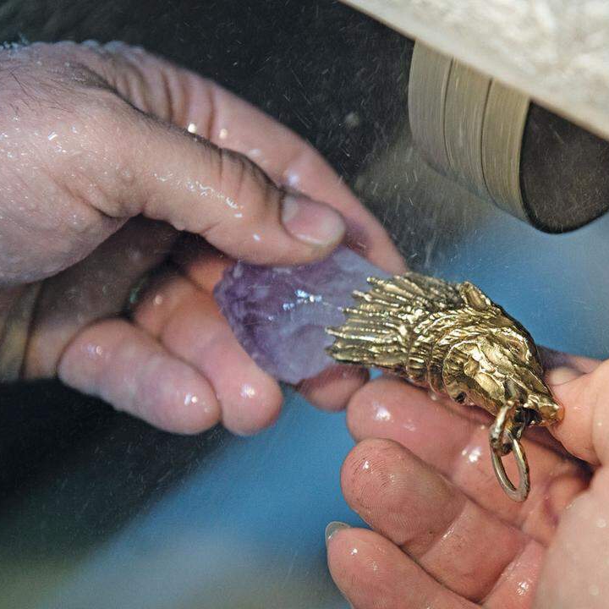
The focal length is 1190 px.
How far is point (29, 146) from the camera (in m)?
0.344
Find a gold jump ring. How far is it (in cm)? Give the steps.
Pixel: (522, 470)
Edges: (507, 430), (518, 501)
Size in pixels = √((518 − 507)² + (501 − 430)²) = 72 px
Actual size ≈ 1.9 cm
Distance = focal length × actual size / size in pixels = 1190 × 1.9 / 72 = 31.4 cm
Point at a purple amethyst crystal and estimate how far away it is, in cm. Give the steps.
Pixel: (292, 309)
Edges: (237, 336), (379, 269)
Size in pixels = √((379 − 237)² + (336 − 269)²) = 157 px
Actual size ≈ 4.8 cm
Distance = focal length × actual size / size in pixels = 1190 × 4.8 / 157 = 36.4 cm
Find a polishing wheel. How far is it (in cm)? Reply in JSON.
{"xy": [513, 147], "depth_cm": 33.9}
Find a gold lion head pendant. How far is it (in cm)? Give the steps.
Pixel: (452, 356)
Edges: (355, 291), (551, 423)
Size in pixels = √((551 − 355)² + (423 − 291)²) = 236 px
Actual size ≈ 6.6 cm
Distance = focal length × actual size / size in pixels = 1190 × 6.6 / 236 = 33.3 cm
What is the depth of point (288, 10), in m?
0.428
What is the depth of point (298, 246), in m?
0.354
